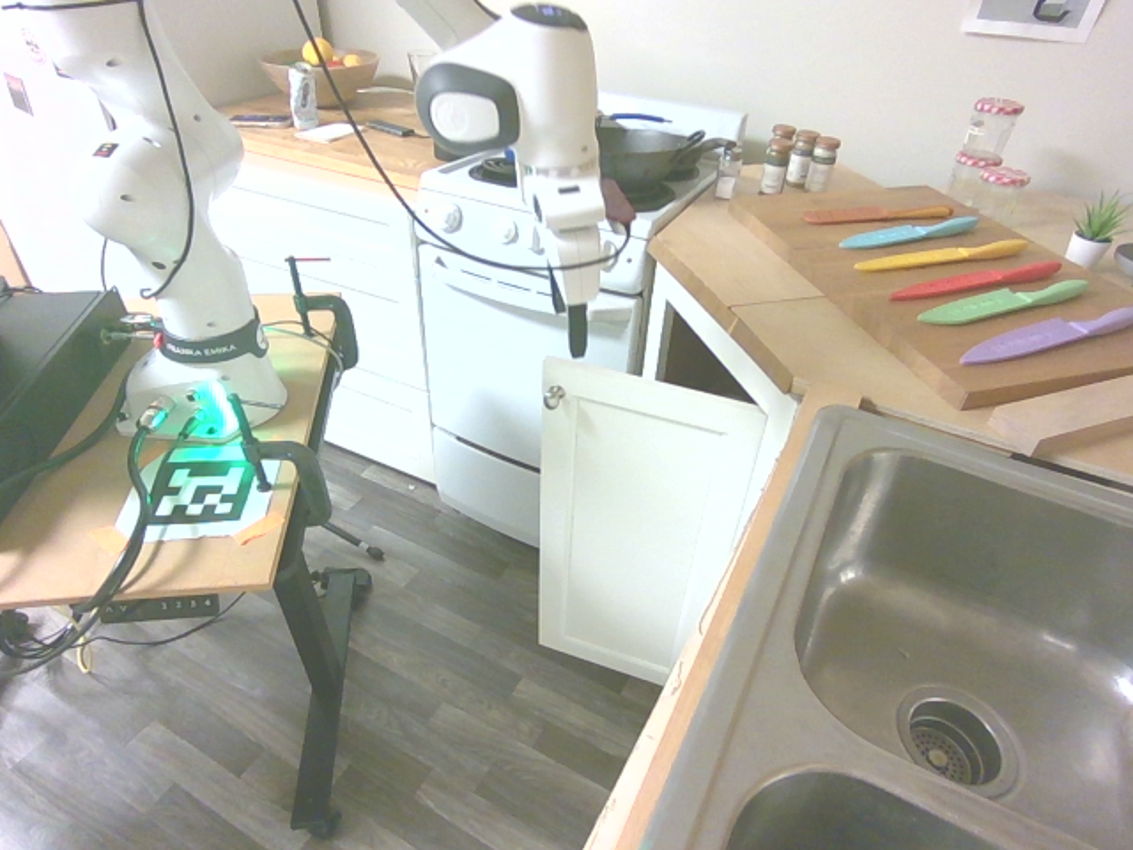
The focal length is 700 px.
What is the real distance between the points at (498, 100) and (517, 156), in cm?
6.9
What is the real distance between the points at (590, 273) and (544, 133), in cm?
13.9
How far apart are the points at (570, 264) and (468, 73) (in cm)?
19.7
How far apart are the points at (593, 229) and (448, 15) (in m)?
0.276
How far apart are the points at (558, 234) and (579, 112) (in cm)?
11.3
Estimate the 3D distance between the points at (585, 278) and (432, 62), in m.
0.245
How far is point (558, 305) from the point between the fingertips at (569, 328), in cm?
4.1
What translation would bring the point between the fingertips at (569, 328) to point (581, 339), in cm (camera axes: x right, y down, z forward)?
1.4, 1.9, -4.8
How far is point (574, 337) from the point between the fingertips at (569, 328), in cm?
5.6
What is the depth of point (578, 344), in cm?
82.1
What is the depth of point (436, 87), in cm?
64.9
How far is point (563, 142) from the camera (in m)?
0.674
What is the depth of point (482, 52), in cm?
64.0
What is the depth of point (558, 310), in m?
0.890
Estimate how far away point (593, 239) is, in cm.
69.0
